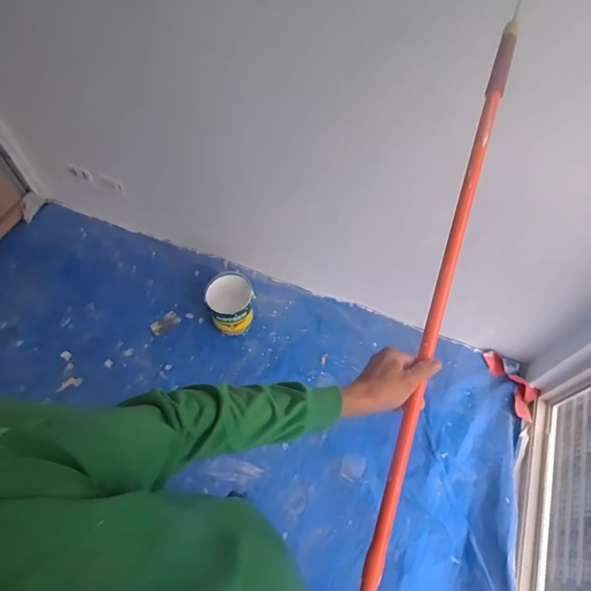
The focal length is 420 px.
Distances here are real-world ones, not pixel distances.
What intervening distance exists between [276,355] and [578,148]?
1167mm

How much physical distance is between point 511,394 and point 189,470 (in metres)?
1.178

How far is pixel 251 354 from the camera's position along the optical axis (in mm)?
1647

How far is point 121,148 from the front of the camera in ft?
5.551

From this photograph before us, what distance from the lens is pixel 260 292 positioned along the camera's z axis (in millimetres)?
1740

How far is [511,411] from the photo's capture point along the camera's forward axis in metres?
1.498

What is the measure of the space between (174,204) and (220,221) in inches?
8.43

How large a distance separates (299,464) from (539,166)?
1199 millimetres

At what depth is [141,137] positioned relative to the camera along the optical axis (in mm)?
1703

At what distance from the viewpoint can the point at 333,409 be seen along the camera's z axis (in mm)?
504

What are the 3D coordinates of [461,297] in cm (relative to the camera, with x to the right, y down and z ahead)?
(63.3, 0.8, 159.4)

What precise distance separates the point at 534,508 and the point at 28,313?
193.6 centimetres

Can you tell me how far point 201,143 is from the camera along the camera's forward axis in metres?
1.794

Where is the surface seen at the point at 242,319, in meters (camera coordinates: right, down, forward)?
(-0.198, 0.089, 1.565)

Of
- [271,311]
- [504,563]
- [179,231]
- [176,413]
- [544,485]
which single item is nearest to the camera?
[176,413]

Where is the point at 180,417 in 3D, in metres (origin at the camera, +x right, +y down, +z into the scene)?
(-0.113, 0.120, 0.414)

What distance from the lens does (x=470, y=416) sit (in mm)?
1501

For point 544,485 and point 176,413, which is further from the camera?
point 544,485

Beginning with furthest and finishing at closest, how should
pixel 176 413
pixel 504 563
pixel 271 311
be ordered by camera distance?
pixel 271 311, pixel 504 563, pixel 176 413

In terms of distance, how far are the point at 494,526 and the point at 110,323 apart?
59.79 inches

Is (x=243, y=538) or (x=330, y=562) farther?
(x=330, y=562)

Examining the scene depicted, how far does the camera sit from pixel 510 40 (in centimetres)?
63.2

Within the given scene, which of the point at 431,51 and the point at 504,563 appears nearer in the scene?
the point at 504,563
